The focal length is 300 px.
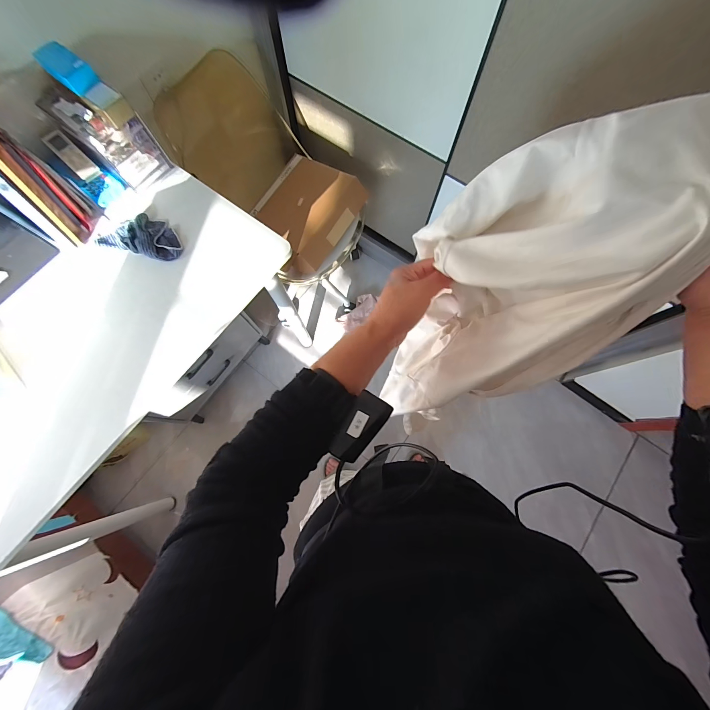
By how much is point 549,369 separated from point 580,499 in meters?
1.43

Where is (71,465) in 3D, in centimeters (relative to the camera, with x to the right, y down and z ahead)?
(-55.9, 21.7, 58.9)

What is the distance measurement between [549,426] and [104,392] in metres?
1.57

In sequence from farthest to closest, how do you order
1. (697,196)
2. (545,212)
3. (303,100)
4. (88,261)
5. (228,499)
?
(303,100) → (88,261) → (545,212) → (228,499) → (697,196)

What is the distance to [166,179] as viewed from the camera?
0.77m

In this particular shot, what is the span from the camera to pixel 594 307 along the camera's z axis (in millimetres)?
221

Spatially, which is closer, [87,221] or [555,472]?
[87,221]

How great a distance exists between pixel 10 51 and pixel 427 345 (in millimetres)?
1499

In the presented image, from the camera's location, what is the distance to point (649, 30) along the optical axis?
0.47 metres

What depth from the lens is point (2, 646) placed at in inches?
28.26

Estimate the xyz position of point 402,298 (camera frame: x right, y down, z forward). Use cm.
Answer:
(4.9, -5.8, 30.6)

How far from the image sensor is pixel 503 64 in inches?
24.16

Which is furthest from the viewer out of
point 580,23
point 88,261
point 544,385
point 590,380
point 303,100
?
point 544,385

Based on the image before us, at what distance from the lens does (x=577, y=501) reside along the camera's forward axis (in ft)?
4.29

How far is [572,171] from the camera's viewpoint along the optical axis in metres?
0.25

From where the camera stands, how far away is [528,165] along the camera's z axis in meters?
0.27

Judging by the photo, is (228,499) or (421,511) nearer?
(228,499)

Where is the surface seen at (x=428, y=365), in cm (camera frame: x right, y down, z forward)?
(9.1, 1.3, 37.0)

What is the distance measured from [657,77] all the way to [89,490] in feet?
6.71

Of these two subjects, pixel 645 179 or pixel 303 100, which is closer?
pixel 645 179

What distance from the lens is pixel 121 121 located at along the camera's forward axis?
0.62 metres

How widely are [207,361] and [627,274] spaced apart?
1.15 m

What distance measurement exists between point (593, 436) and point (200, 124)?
1974mm
